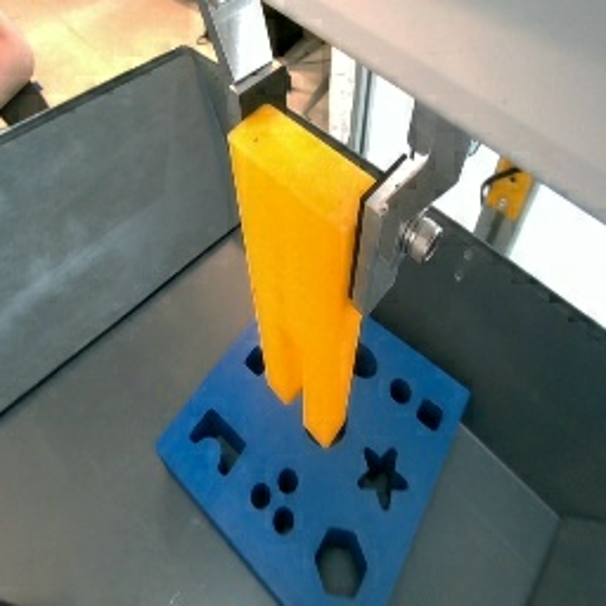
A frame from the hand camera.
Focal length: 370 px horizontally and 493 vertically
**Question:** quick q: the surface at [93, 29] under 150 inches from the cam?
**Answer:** yes

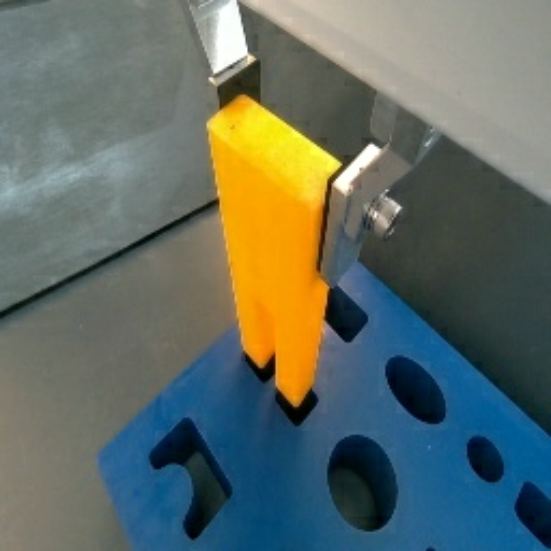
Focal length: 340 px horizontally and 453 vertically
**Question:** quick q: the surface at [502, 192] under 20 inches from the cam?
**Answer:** yes

